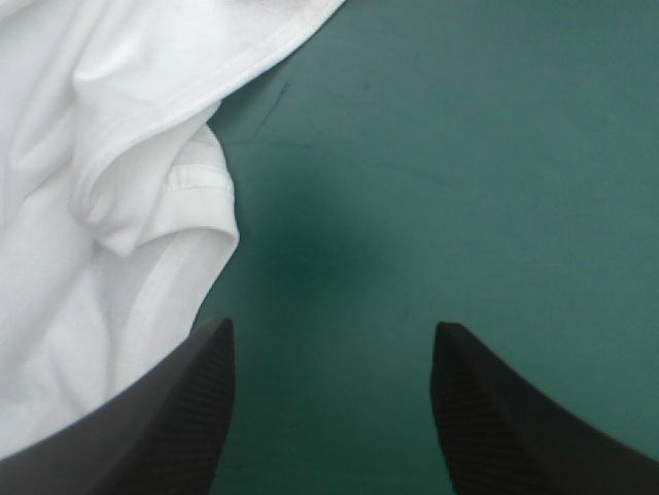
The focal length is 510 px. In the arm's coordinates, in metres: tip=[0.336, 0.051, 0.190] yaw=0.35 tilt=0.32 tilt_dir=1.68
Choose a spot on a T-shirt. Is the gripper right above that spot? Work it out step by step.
T-shirt: pixel (119, 232)
Spot straight below the gripper: (311, 280)
Gap right in the image ~ -0.082 m
Gap up in the image ~ 0.020 m
Image right, in the arm's axes = (cos(yaw), sin(yaw)) = (cos(0.35), sin(0.35)) = (0.939, 0.343)
Image up, in the arm's axes = (-sin(yaw), cos(yaw)) = (-0.343, 0.939)
Move = gap right * image right + gap up * image up = -0.082 * (0.939, 0.343) + 0.020 * (-0.343, 0.939) = (-0.084, -0.009) m
Target = tip + move = (0.336, 0.051) + (-0.084, -0.009) = (0.252, 0.042) m
Length of the move = sqrt((-0.084)**2 + (-0.009)**2) = 0.084 m
Lined up (within 0.02 m)? 0.084 >= 0.02, so no
